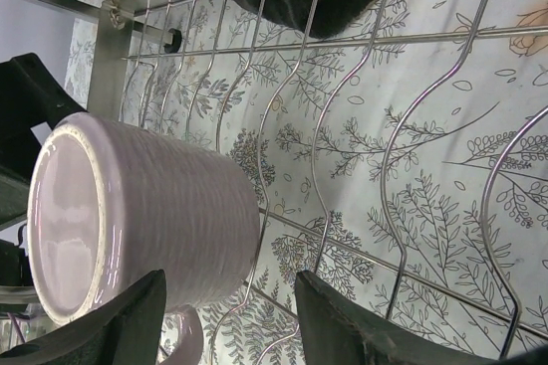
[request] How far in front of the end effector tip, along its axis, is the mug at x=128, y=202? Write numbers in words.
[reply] Two centimetres.
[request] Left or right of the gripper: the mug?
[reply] Left.
